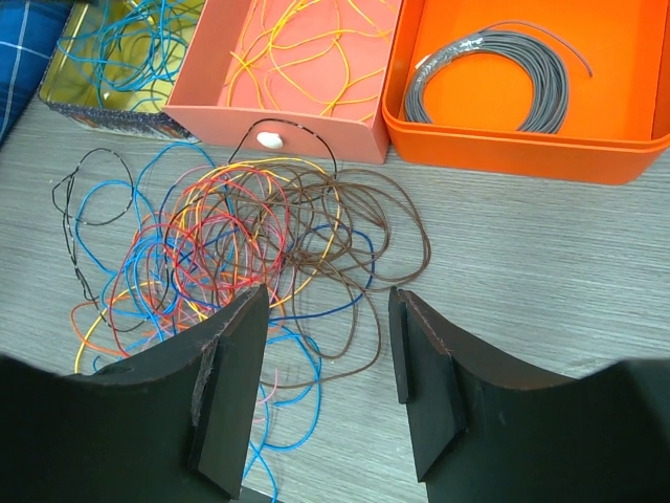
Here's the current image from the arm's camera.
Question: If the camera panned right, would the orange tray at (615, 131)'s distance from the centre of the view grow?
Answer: no

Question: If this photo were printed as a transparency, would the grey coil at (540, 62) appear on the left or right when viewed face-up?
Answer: right

